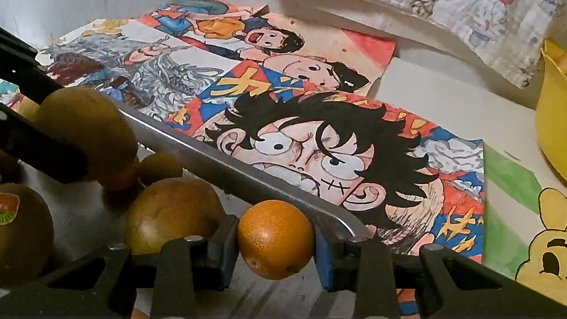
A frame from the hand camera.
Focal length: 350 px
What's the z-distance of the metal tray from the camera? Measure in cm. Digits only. 19.9
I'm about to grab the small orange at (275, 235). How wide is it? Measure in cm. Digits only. 3.1
